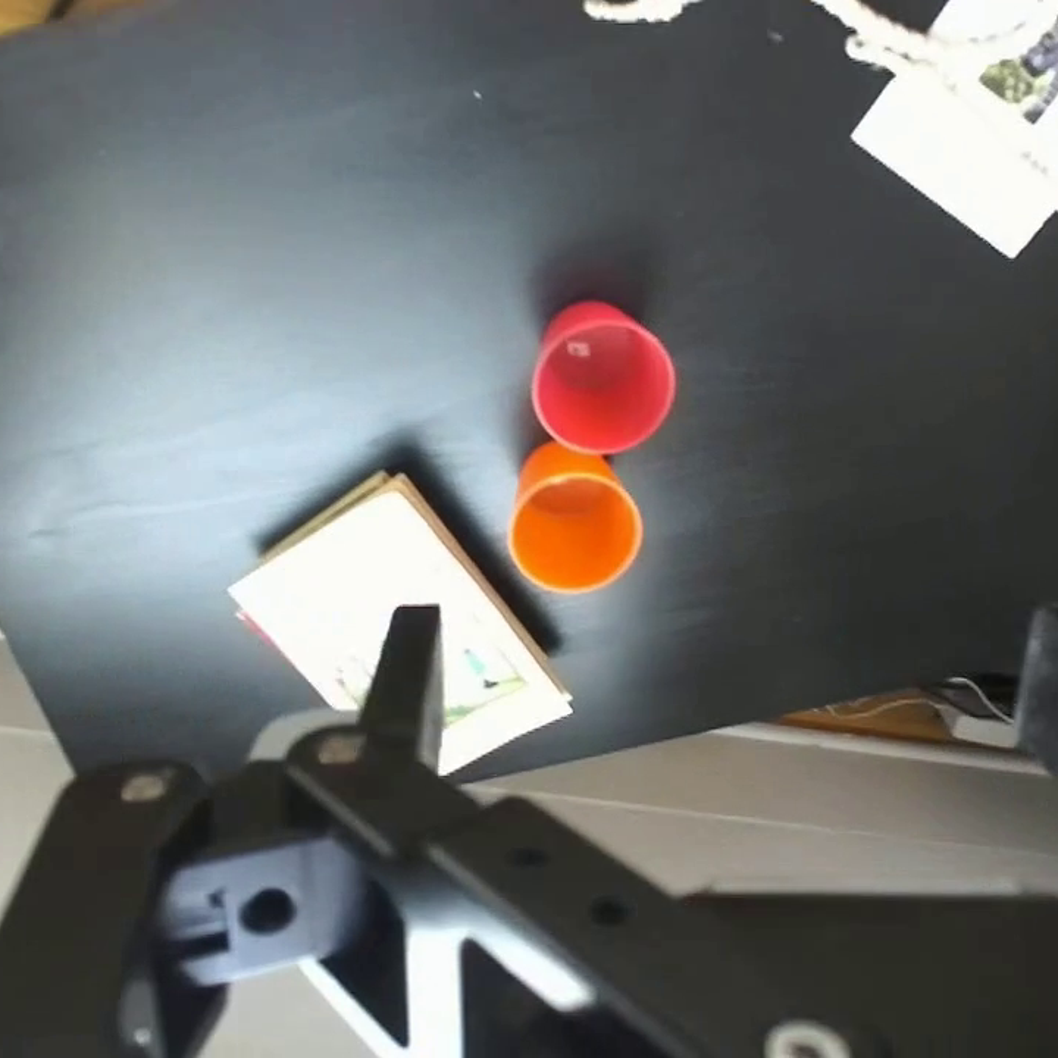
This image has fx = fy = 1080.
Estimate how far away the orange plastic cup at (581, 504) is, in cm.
63.3
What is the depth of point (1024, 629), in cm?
76.2
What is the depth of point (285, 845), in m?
0.11
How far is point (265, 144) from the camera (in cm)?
60.3
